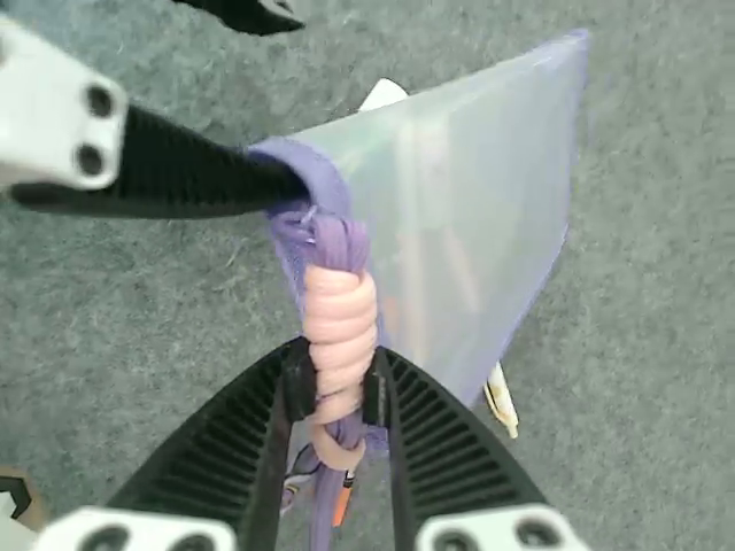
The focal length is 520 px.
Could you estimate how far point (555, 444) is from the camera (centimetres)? 34.8 centimetres
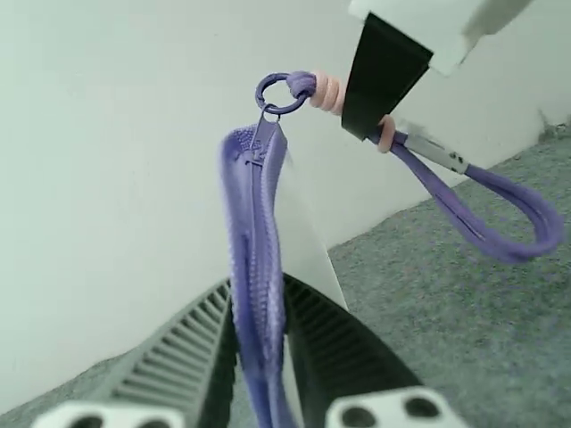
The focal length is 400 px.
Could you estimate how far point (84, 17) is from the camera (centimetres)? 37.8 centimetres
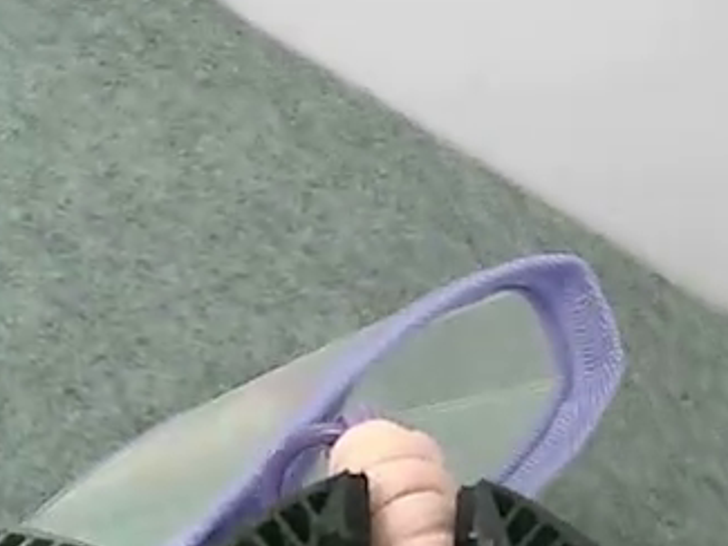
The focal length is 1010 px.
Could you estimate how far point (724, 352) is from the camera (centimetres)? 45.7 centimetres
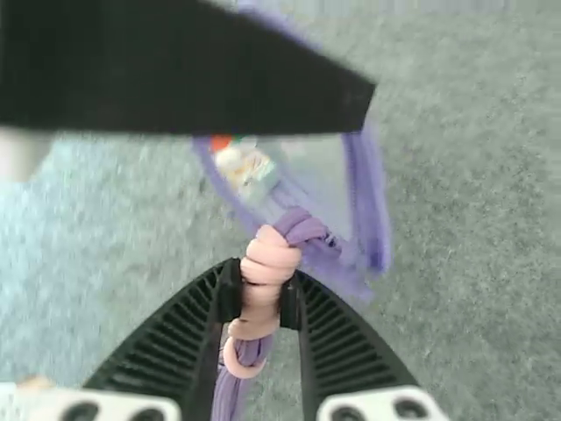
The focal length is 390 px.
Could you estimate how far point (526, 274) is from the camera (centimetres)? 28.2 centimetres
